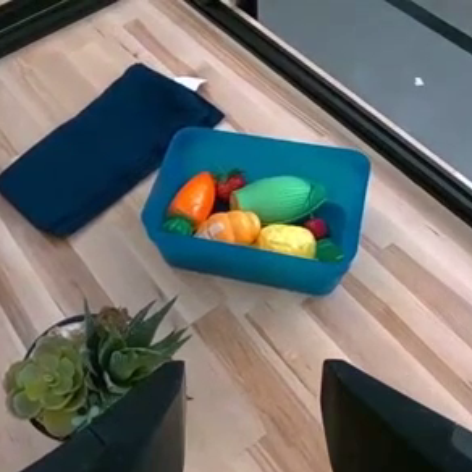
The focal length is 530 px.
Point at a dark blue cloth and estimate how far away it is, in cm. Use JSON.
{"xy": [101, 147], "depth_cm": 57.9}
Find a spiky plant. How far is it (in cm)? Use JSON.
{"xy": [91, 370], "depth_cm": 37.3}
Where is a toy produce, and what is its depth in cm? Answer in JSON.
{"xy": [251, 220], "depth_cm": 47.1}
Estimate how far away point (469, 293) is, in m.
0.47
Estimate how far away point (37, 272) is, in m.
0.52
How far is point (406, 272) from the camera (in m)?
0.49
